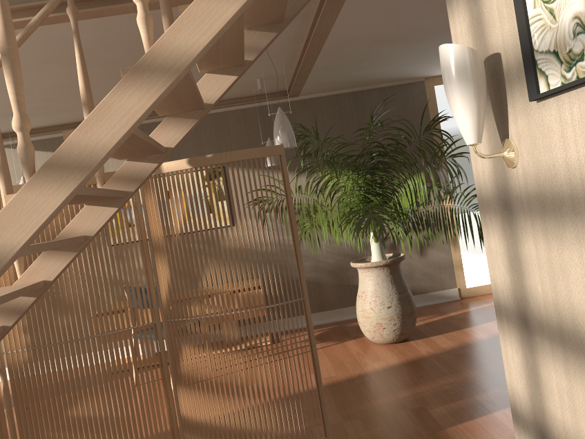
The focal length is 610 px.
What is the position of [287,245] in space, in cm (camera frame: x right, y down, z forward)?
(-5, 27, 647)

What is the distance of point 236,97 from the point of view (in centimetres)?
627

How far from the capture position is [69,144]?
6.07 feet

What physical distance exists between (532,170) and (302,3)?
164cm

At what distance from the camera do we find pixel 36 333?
2.93m

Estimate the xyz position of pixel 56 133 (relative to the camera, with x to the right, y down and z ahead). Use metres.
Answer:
(-2.40, -0.88, 6.19)

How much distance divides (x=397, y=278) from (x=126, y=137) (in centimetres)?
366

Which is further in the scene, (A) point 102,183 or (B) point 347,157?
(B) point 347,157

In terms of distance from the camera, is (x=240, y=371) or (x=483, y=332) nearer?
(x=240, y=371)

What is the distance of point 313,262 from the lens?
6.50 meters

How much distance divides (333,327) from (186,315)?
340cm

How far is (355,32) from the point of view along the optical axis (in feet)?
13.5

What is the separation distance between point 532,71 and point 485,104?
204 millimetres

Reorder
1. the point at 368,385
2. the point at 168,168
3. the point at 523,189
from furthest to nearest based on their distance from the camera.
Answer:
the point at 368,385 > the point at 168,168 > the point at 523,189

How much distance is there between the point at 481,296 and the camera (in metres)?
6.55

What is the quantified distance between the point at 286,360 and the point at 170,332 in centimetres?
232

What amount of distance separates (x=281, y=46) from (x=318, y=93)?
1.97m

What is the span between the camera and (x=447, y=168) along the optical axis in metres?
4.73

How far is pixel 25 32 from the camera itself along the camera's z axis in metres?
2.74

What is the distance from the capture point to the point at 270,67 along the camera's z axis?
5.12 m

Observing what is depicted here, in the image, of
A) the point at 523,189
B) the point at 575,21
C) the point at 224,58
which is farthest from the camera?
the point at 224,58

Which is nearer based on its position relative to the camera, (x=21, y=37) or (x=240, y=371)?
(x=21, y=37)

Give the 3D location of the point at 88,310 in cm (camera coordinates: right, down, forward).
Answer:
(-99, 44, 297)
